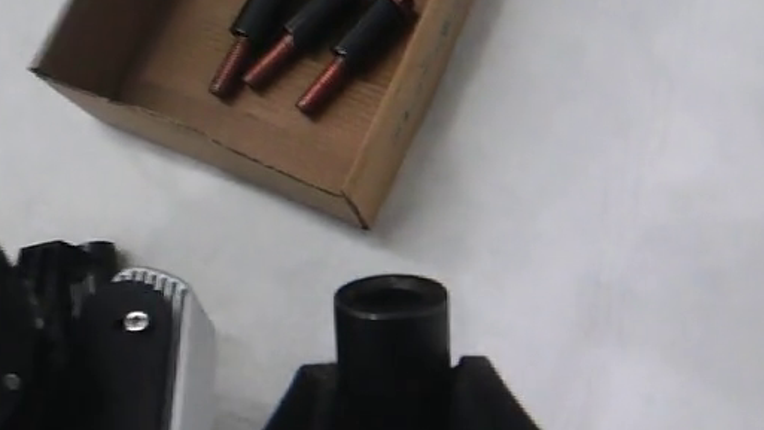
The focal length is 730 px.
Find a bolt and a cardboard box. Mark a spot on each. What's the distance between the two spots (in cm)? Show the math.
Bolt: at (390, 12), depth ≈ 34.6 cm
Cardboard box: at (136, 46), depth ≈ 37.6 cm
Difference in the image plane ≈ 13.0 cm
Depth difference = 37.6 − 34.6 = 3.0 cm
Straight-line distance = √(difference in the image plane² + depth difference²) = √(13.0² + 3.0²) = 13.3 cm
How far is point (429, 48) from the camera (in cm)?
31.3
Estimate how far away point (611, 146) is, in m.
0.312
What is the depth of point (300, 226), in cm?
33.2
